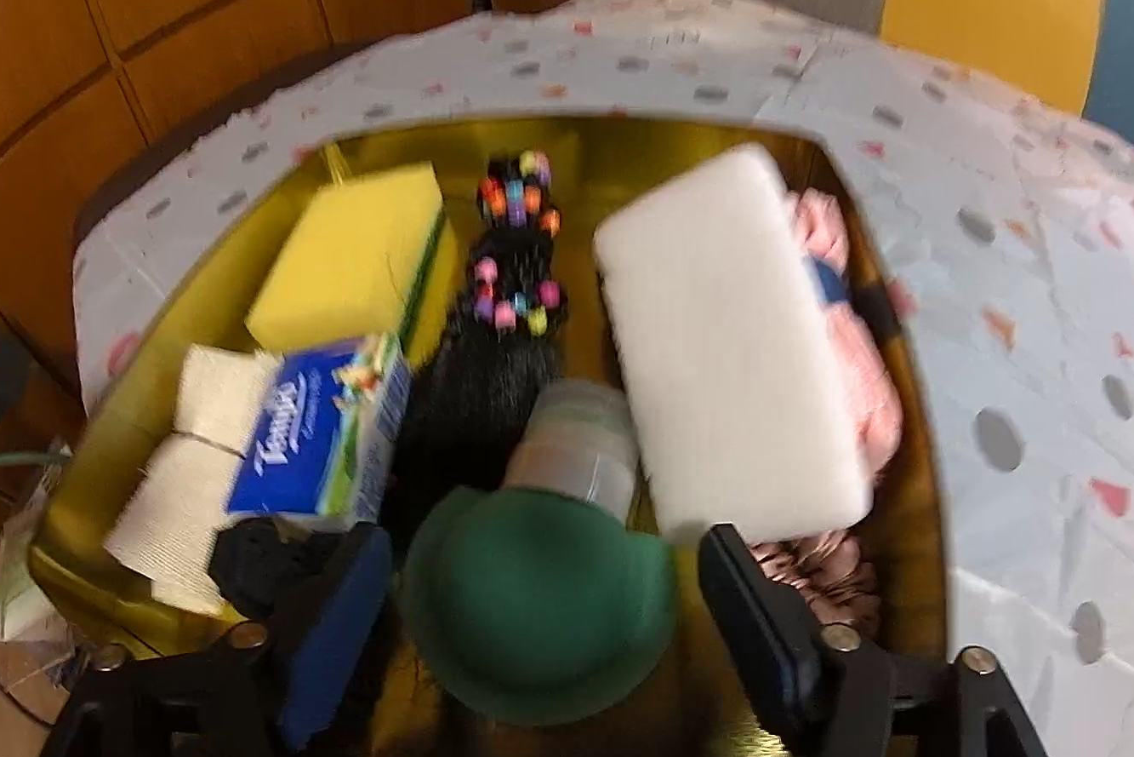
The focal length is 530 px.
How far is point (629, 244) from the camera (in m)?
0.141
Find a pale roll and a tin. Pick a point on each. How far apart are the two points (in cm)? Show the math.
Pale roll: pixel (581, 443), depth ~ 14.1 cm
Tin: pixel (921, 562), depth ~ 9.7 cm
Gap in the image plane ~ 8.6 cm
Depth gap = 14.1 - 9.7 = 4.4 cm
Straight-line distance = sqrt(gap in the image plane**2 + depth gap**2) = sqrt(8.6**2 + 4.4**2) = 9.7 cm
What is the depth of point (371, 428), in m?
0.165
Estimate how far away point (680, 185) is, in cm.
12.9
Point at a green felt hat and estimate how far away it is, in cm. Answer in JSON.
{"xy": [538, 613], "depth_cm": 11.8}
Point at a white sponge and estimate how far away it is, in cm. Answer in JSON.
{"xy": [726, 341], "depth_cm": 12.4}
